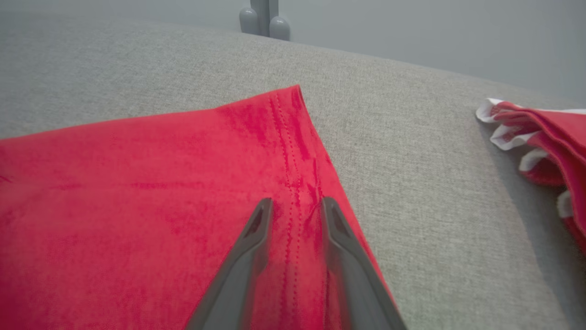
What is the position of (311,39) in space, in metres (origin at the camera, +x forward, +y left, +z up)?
(0.439, -0.037, 0.282)

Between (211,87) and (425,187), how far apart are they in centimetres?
14.5

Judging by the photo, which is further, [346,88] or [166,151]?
[346,88]

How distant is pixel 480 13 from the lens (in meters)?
0.326

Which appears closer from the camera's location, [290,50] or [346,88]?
[346,88]

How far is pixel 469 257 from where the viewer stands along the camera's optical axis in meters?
0.101

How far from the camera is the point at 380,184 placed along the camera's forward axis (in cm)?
11.9

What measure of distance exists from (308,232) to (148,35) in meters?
0.214

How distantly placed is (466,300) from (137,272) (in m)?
0.140

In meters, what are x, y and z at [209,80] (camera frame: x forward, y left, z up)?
(0.154, 0.057, 0.071)

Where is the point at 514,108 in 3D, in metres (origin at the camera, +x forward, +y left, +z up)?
(0.127, -0.131, 0.044)

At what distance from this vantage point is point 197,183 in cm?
11.8

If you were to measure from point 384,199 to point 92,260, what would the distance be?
0.451 feet

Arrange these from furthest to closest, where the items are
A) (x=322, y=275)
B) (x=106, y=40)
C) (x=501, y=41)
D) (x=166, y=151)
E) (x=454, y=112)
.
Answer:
(x=501, y=41) > (x=106, y=40) > (x=454, y=112) > (x=166, y=151) > (x=322, y=275)

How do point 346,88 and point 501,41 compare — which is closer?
point 346,88

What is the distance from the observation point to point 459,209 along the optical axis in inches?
4.49

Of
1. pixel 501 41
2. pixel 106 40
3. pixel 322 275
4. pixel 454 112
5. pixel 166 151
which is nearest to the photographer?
pixel 322 275

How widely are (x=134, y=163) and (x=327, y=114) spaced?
0.377 feet

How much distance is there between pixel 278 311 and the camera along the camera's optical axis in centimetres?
9.2

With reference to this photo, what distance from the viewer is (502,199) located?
0.119 m

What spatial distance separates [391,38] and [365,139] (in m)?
0.373

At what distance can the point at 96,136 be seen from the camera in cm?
12.7

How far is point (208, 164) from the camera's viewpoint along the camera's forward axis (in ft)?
0.407
